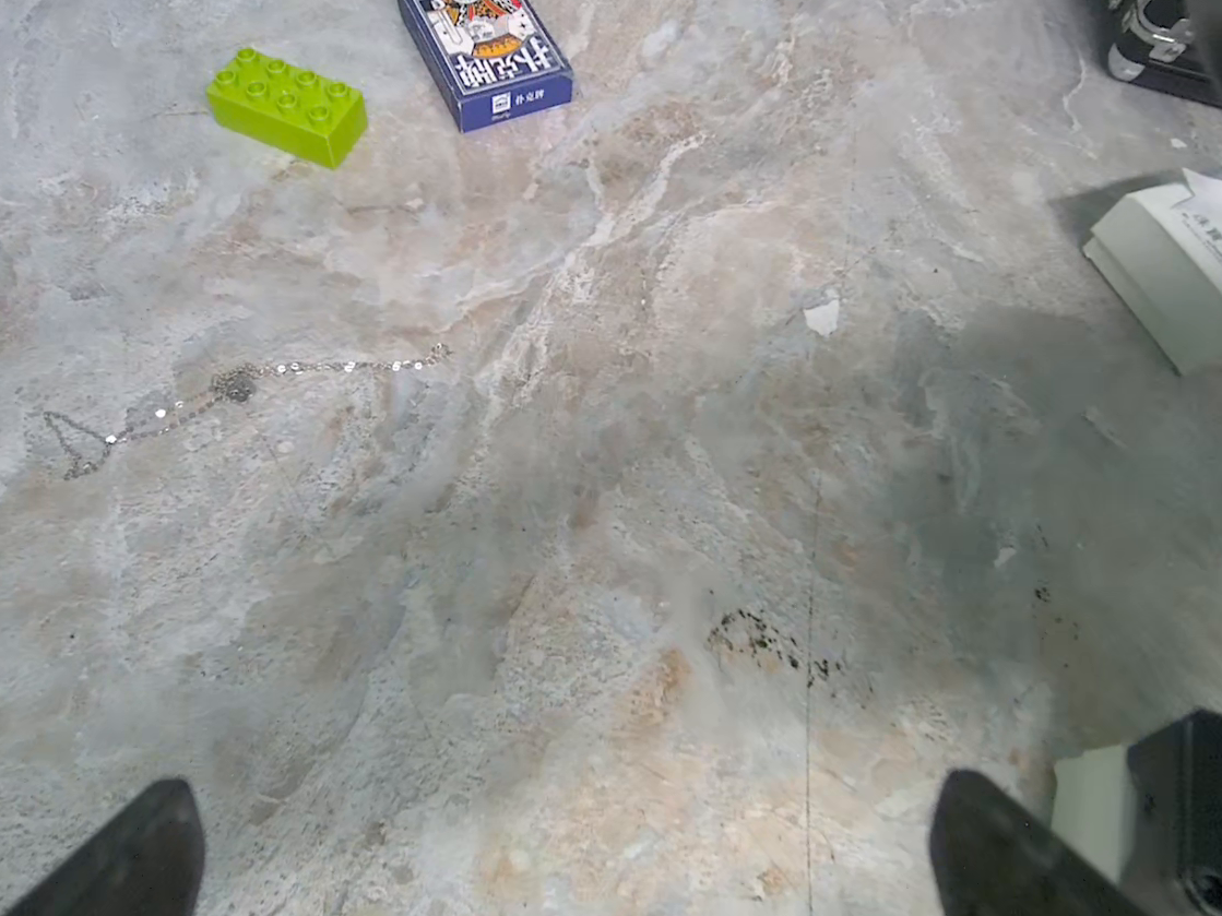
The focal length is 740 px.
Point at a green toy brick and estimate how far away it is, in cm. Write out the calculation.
Pixel: (298, 110)
Opposite edges: (215, 77), (359, 135)
Apparent span = √((359 − 215)² + (135 − 77)²) = 155 px
Actual span ≈ 6.8 cm
Depth = focal length × actual span ÷ apparent span = 740 × 6.8 ÷ 155 = 32.5 cm
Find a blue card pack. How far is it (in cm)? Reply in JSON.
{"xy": [495, 60], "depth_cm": 36.0}
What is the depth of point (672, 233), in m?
0.341
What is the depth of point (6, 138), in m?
0.342
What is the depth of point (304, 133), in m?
0.334
